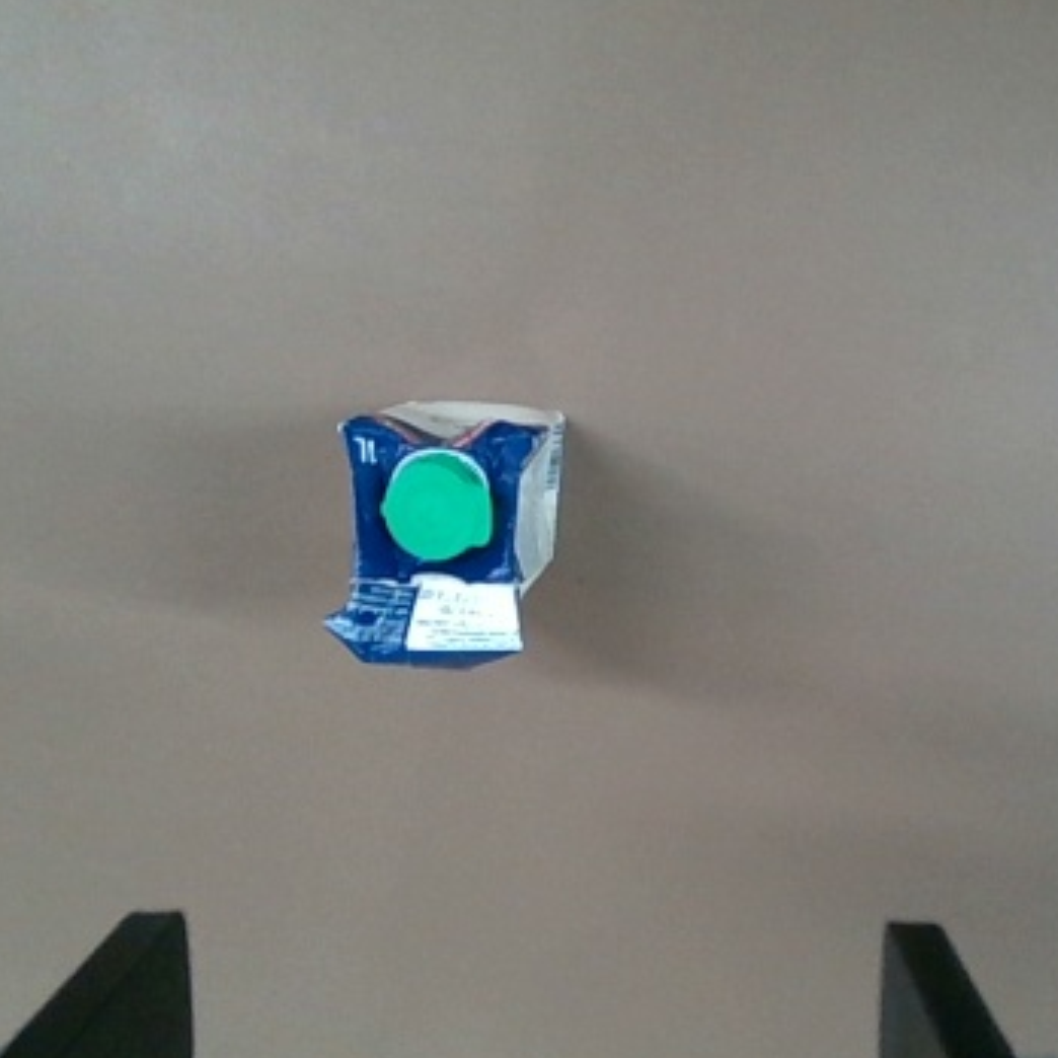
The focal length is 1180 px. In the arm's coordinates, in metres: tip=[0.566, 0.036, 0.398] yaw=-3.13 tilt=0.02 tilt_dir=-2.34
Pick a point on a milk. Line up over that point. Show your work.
Milk: at (442, 536)
Where the gripper would land: (584, 560)
Gap right in the picture ≈ -0.040 m
Gap up in the picture ≈ 0.035 m
Picture right, in the arm's axes = (cos(yaw), sin(yaw)) = (cos(-3.13), sin(-3.13)) = (-1.000, -0.012)
Picture up, in the arm's axes = (-sin(yaw), cos(yaw)) = (0.012, -1.000)
Move = gap right × picture right + gap up × picture up = -0.040 × (-1.000, -0.012) + 0.035 × (0.012, -1.000) = (0.040, -0.035) m
Target = tip + move = (0.566, 0.036) + (0.040, -0.035) = (0.606, 0.001) m
Distance to move = √(0.040² + (-0.035)²) = 0.053 m
Lined up before the move (within 0.02 m)? 0.053 ≥ 0.02, so no
